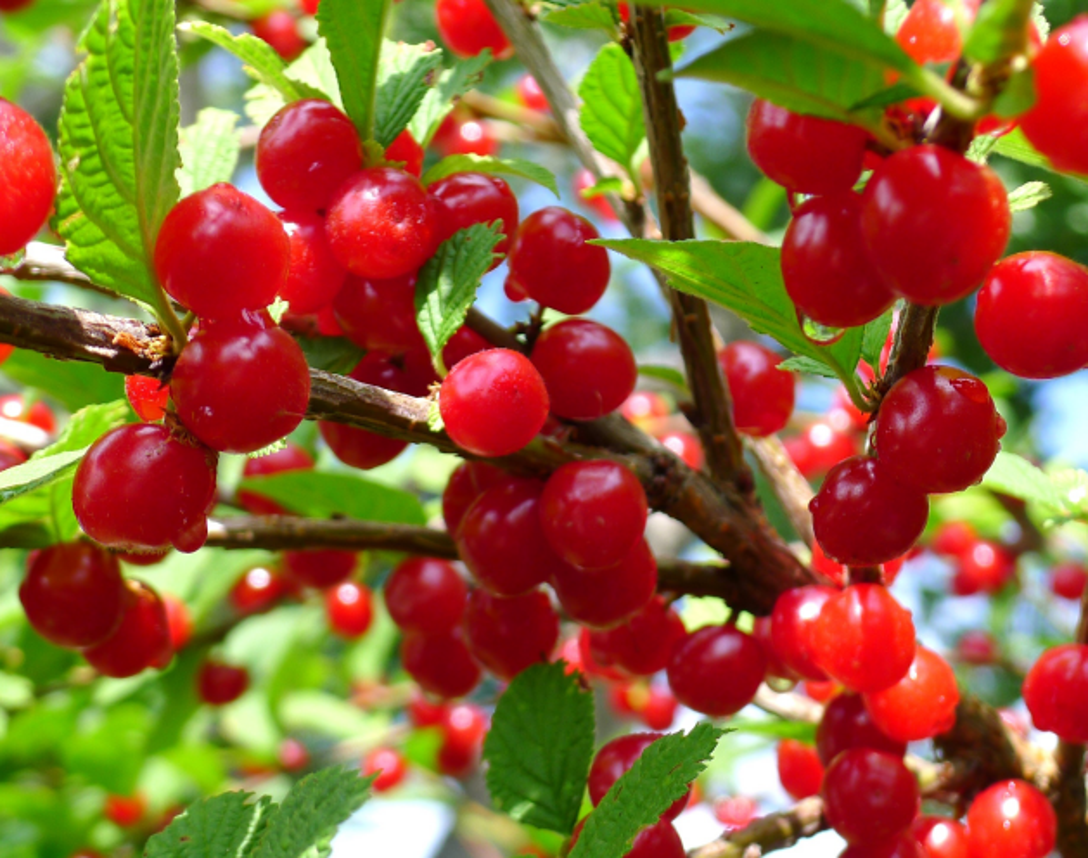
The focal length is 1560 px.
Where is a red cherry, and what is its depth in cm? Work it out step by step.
Location: (934, 224)
Endpoints: (922, 146), (947, 303)
Size in pixels = √((947 - 922)² + (303 - 146)²) = 159 px
Actual size ≈ 1.2 cm
Depth = focal length × actual size / size in pixels = 1560 × 1.2 / 159 = 11.8 cm
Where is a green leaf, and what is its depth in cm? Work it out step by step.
Location: (741, 291)
Endpoints: (599, 239), (858, 357)
Size in pixels = √((858 - 599)² + (357 - 239)²) = 285 px
Actual size ≈ 2.6 cm
Depth = focal length × actual size / size in pixels = 1560 × 2.6 / 285 = 14.2 cm
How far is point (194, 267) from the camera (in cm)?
13.5
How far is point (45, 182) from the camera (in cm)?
13.6
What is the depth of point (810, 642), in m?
0.18
